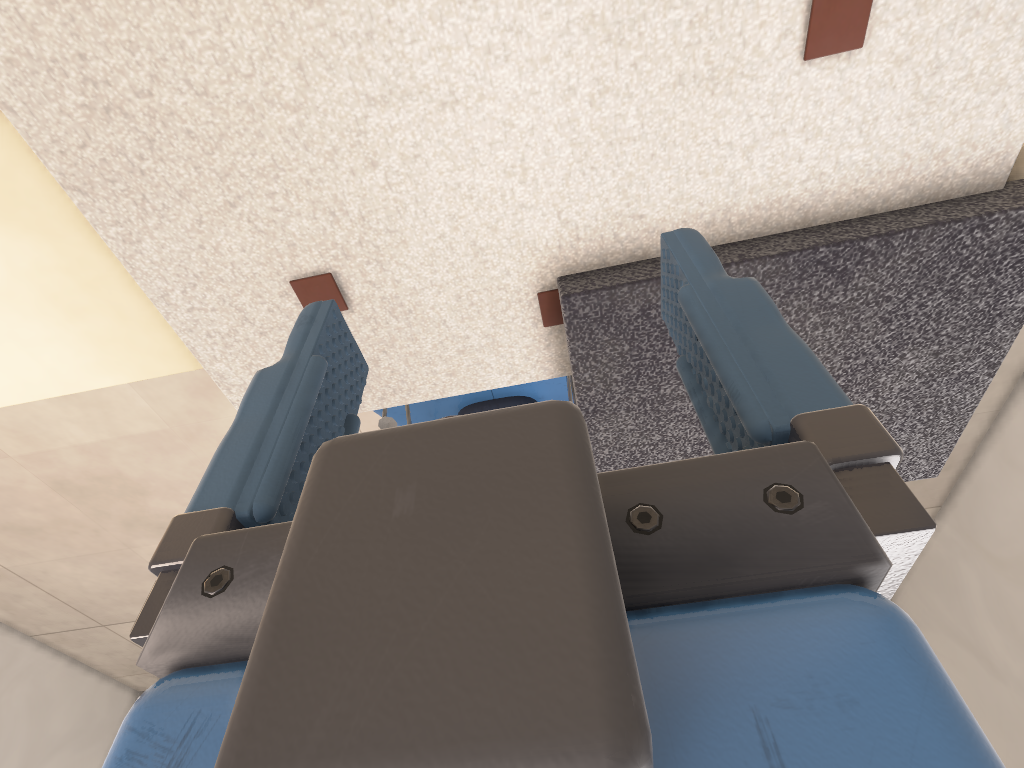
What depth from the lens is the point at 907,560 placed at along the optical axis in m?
0.075

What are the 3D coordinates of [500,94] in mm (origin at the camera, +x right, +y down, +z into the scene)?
(-5, -136, 242)

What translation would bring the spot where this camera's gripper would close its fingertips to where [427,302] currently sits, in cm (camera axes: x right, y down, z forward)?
(-4.9, -2.6, 15.9)

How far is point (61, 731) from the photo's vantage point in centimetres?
227.5

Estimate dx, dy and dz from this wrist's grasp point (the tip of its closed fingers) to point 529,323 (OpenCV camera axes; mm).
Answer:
(14, -15, 172)

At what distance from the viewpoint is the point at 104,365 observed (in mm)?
361

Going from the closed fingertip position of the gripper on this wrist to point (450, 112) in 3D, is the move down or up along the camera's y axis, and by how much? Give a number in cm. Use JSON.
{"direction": "up", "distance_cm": 10.6}

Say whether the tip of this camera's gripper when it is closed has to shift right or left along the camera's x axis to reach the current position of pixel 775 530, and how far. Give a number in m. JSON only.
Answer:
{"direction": "right", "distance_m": 0.035}

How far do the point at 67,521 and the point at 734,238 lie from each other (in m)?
2.182

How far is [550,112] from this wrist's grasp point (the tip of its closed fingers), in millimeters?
142

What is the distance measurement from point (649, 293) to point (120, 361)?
14.16 inches

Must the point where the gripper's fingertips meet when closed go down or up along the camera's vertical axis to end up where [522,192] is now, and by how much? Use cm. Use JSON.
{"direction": "up", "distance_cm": 7.8}

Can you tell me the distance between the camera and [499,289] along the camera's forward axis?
311mm

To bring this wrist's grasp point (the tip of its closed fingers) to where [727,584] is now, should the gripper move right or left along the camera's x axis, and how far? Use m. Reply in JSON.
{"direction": "right", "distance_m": 0.028}

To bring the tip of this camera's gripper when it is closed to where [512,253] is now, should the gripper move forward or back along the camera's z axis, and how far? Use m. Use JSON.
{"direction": "forward", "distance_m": 0.140}

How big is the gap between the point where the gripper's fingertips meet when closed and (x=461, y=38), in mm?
148

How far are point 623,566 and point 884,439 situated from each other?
4.8cm

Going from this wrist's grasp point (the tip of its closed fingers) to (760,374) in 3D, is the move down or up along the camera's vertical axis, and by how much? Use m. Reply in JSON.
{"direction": "down", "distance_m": 0.022}

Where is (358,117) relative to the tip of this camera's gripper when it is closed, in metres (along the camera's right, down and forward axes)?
(-0.070, -0.104, 0.089)

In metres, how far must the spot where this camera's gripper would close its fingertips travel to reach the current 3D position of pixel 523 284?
0.158
